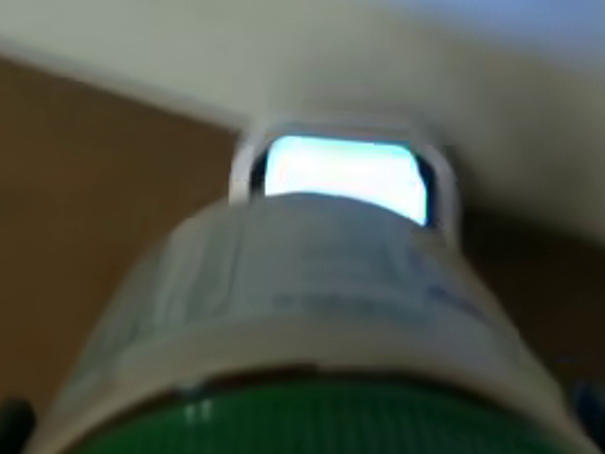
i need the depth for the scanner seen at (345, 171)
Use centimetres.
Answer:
Approx. 29.6 cm
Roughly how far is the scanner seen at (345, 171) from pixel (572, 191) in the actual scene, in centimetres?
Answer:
Approx. 13.4 cm
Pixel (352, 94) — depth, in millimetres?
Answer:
Approx. 358 mm
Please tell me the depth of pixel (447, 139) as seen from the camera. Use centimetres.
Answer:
Approx. 36.0 cm
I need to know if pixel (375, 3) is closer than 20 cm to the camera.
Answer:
No
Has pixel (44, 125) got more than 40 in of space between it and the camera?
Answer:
No
